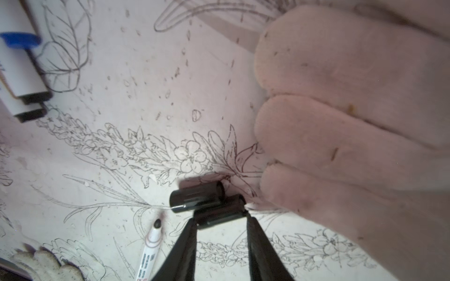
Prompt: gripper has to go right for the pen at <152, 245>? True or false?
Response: False

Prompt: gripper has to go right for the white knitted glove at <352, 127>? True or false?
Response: True

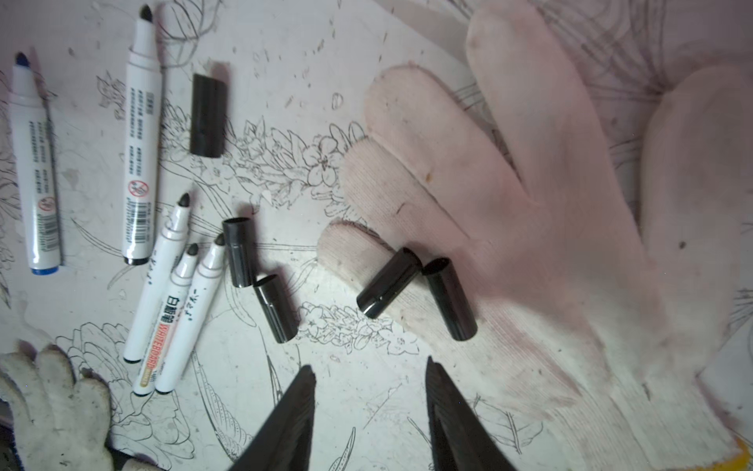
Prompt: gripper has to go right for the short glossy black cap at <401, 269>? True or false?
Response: True

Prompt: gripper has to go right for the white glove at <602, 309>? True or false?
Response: True

